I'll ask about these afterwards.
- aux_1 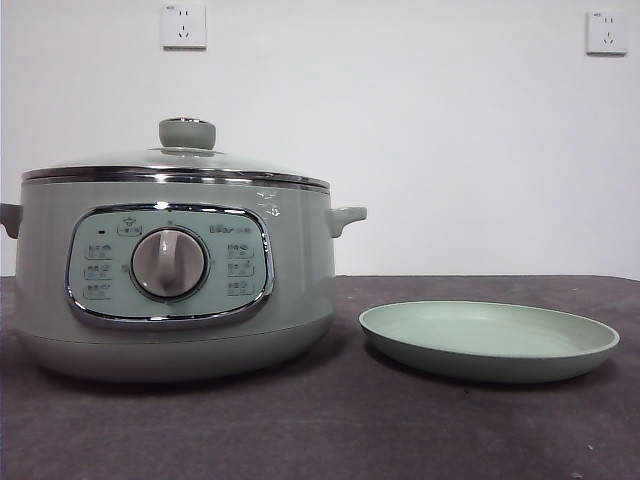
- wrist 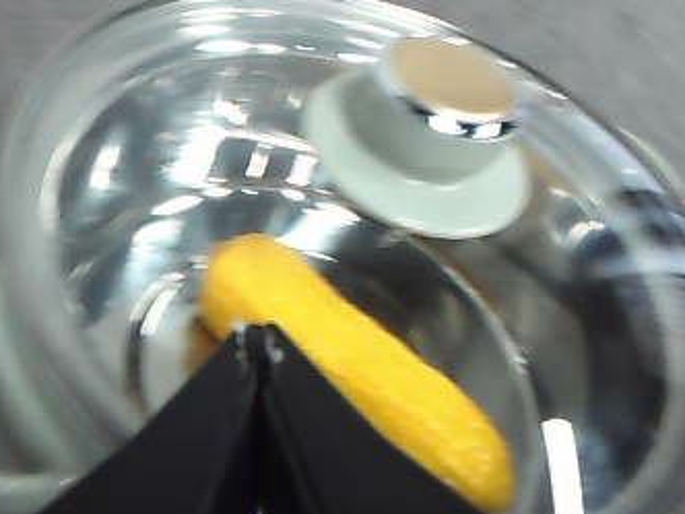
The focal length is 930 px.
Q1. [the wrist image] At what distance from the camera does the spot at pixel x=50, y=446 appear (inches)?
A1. 9.2

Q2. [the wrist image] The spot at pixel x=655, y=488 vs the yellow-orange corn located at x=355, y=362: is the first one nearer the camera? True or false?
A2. true

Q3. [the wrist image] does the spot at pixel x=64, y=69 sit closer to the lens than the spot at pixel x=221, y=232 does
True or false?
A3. true

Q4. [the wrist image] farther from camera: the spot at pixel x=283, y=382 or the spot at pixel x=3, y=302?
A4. spot at pixel x=3, y=302

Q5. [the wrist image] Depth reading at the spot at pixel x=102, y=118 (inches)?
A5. 12.5

